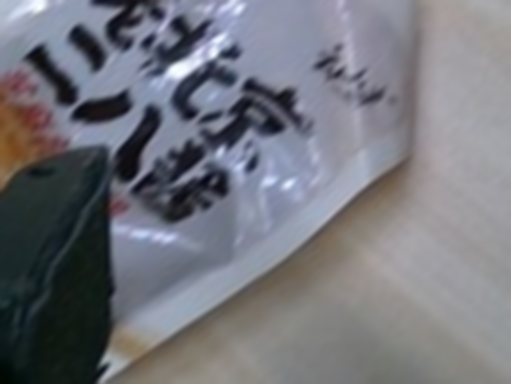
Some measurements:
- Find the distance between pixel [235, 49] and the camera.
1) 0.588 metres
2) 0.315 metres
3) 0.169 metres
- 3
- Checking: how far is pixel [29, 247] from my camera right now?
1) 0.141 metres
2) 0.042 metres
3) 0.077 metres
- 3
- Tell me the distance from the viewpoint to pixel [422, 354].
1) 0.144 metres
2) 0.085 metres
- 1
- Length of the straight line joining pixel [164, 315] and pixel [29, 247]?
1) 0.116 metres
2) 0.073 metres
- 2
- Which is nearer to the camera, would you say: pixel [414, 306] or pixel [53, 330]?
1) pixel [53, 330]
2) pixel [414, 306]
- 1
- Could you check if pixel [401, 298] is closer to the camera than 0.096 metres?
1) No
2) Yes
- 1
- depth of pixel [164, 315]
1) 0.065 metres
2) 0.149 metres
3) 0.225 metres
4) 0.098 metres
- 2
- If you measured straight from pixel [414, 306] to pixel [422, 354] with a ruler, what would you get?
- 0.008 metres
